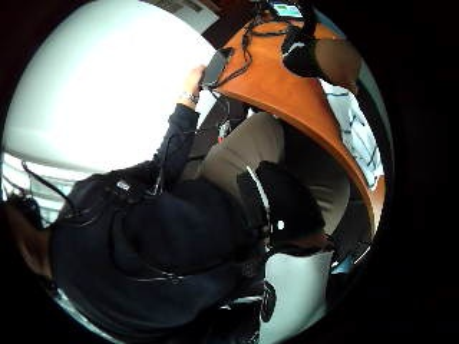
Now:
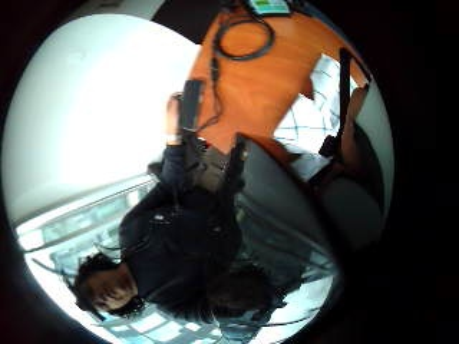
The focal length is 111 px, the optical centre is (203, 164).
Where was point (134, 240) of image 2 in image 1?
[76, 205]
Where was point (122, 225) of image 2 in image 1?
[75, 185]
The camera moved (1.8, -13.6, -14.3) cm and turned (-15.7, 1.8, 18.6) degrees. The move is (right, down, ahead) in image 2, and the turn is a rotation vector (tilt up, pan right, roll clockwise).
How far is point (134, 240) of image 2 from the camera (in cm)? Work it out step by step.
Same point in image 1: (76, 205)
Lens distortion: too large to triangulate
Estimated depth ~ 28.5 cm
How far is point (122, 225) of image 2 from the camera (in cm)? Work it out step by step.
Same point in image 1: (75, 185)
Lens distortion: too large to triangulate
Estimated depth ~ 33.3 cm
